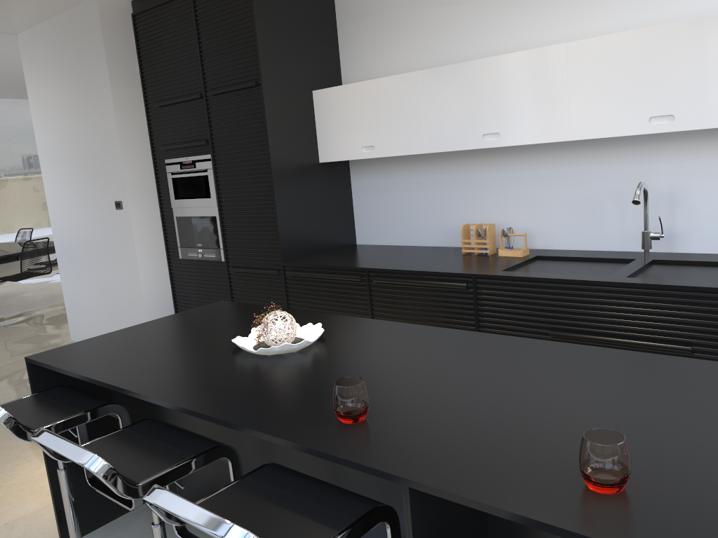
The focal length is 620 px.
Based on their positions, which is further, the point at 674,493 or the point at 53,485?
the point at 53,485

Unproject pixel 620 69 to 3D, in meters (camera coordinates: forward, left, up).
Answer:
(3.16, -1.33, 1.01)

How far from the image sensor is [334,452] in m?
1.47

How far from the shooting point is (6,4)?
4695 millimetres

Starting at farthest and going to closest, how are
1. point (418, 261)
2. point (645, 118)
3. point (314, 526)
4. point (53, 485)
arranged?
point (418, 261) > point (645, 118) > point (53, 485) > point (314, 526)

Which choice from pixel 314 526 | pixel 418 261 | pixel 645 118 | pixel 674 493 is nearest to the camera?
pixel 674 493

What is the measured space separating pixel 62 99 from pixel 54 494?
3839mm

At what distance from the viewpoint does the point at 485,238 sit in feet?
12.9

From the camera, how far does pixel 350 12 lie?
4.57 m

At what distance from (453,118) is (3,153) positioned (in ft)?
33.0

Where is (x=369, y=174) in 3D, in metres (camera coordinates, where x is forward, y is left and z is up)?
(4.74, -0.08, 0.72)

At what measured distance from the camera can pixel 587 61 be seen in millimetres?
3249

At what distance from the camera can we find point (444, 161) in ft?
14.1

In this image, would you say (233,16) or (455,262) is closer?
(455,262)

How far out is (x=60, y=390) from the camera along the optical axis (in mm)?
2435

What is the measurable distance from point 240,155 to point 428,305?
179cm

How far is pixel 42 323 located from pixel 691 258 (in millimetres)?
6559

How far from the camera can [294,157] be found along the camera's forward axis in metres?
4.39

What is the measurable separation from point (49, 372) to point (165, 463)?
1.15 m

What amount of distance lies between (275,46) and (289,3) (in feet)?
1.15

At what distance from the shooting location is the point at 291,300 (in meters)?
4.38

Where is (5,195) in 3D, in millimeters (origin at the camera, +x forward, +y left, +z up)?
(11240, 6394, 1337)

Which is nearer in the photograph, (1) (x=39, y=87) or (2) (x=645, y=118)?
(2) (x=645, y=118)
